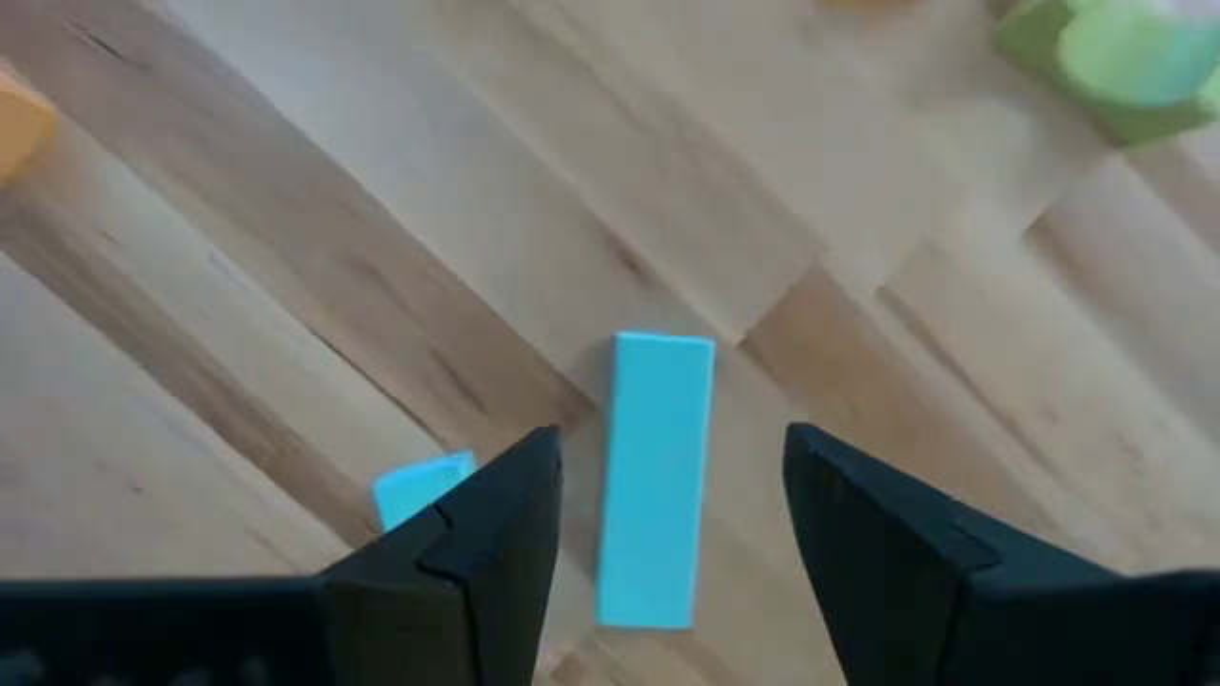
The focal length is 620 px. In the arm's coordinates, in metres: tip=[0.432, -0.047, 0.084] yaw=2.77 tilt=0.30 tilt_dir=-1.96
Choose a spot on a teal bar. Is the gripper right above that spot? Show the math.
Teal bar: pixel (652, 479)
Spot straight below the gripper: (655, 390)
Error right in the image ~ -0.001 m
Error up in the image ~ -0.028 m
Image right, in the arm's axes = (cos(yaw), sin(yaw)) = (cos(2.77), sin(2.77)) = (-0.932, 0.363)
Image up, in the arm's axes = (-sin(yaw), cos(yaw)) = (-0.363, -0.932)
Move = error right * image right + error up * image up = -0.001 * (-0.932, 0.363) + (-0.028) * (-0.363, -0.932) = (0.011, 0.026) m
New position = tip + move = (0.432, -0.047) + (0.011, 0.026) = (0.443, -0.021) m
Length of the move = sqrt(0.011**2 + 0.026**2) = 0.028 m
Lined up (within 0.02 m)? 0.028 >= 0.02, so no
